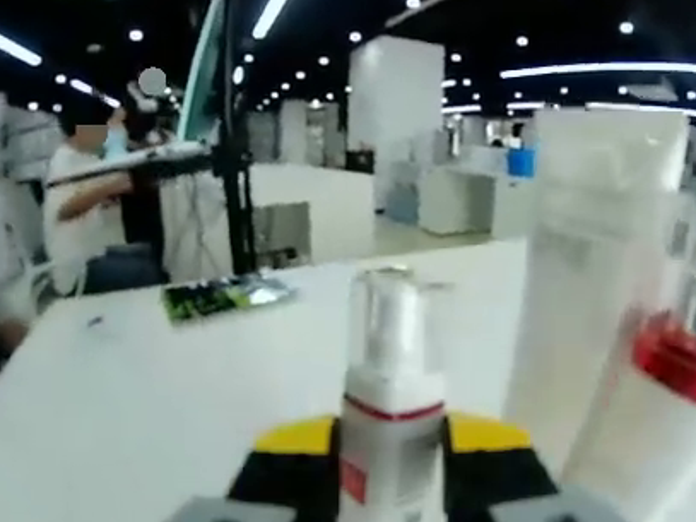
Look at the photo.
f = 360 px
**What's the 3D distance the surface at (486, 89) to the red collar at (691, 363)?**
~588.6 centimetres

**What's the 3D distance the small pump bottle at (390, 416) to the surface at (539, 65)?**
~579.2 centimetres

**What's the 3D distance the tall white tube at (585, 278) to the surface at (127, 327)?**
~39.6 centimetres

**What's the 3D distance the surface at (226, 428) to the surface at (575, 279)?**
~21.5 centimetres

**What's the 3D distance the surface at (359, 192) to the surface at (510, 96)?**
~433.6 centimetres

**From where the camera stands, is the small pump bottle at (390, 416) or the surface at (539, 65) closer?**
the small pump bottle at (390, 416)

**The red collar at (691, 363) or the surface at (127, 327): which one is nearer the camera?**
the red collar at (691, 363)

